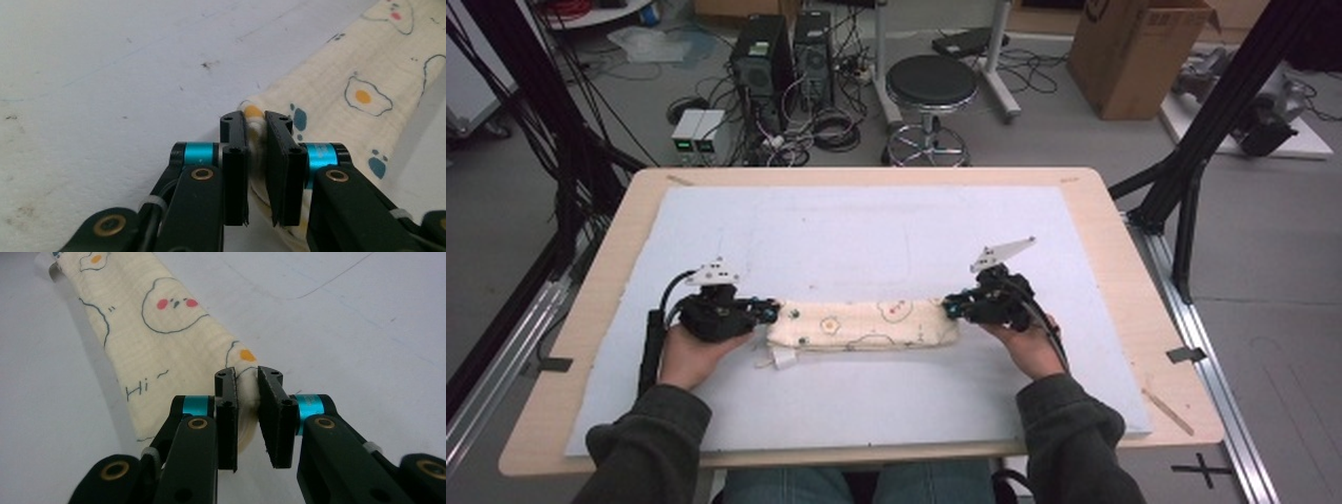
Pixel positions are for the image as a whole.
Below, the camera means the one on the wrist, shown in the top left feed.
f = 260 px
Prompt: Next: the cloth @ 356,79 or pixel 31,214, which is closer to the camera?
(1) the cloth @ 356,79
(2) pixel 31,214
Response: (2) pixel 31,214

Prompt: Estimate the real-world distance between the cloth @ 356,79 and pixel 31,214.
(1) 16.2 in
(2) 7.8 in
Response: (2) 7.8 in

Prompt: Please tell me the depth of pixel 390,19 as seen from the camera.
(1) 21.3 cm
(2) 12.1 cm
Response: (1) 21.3 cm

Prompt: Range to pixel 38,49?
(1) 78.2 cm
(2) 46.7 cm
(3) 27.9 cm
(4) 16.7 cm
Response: (4) 16.7 cm

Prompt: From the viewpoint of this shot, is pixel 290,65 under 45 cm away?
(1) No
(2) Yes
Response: (2) Yes

